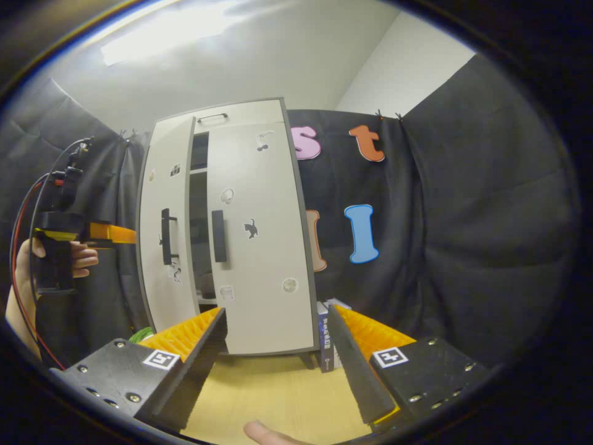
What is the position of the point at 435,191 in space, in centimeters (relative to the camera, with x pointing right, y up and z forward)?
(77.9, 19.5, 89.0)

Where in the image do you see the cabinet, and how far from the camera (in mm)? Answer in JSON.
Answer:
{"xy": [257, 247], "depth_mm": 514}

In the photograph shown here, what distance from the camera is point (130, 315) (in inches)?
26.93

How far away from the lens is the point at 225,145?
1.835 ft

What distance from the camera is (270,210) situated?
0.536 meters

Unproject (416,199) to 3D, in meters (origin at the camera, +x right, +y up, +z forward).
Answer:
(0.692, 0.149, 0.984)

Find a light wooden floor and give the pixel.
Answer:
(275, 389)

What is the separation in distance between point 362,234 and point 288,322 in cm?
62.8

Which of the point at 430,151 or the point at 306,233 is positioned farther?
the point at 430,151

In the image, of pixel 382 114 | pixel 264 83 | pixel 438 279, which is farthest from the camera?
pixel 264 83

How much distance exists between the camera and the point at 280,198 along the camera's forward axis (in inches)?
21.52

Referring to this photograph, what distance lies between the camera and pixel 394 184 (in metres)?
0.986

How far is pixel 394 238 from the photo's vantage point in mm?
959

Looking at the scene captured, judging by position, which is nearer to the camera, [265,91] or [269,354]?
[269,354]

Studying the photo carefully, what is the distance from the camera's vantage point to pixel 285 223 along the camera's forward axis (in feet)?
1.769

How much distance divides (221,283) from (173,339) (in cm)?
45.2

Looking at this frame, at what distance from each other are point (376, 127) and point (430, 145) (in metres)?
0.367

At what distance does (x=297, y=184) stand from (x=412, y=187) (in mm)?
791

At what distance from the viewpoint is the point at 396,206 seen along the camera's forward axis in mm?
971
